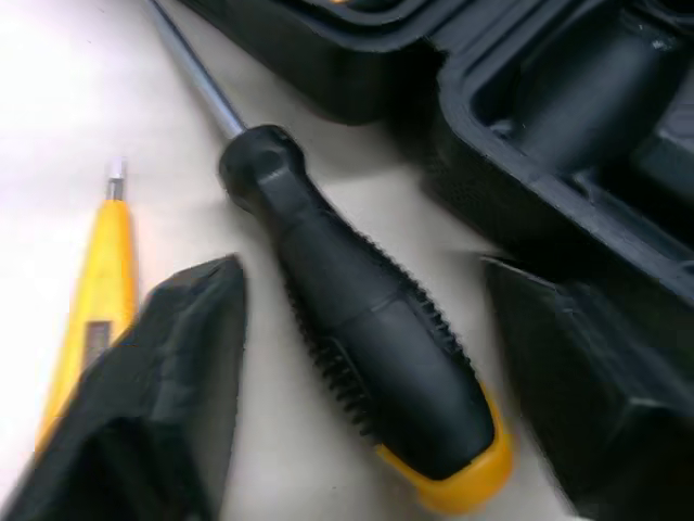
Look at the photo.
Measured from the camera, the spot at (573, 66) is 0.110 metres away.
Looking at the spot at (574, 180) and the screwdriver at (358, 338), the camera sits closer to the screwdriver at (358, 338).
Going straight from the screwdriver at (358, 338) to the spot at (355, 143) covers 0.064 metres.
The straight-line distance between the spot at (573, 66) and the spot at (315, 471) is 0.117 metres.
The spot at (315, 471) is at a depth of 0.085 metres.
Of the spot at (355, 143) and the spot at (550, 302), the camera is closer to the spot at (550, 302).
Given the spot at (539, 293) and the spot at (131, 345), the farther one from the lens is the spot at (539, 293).
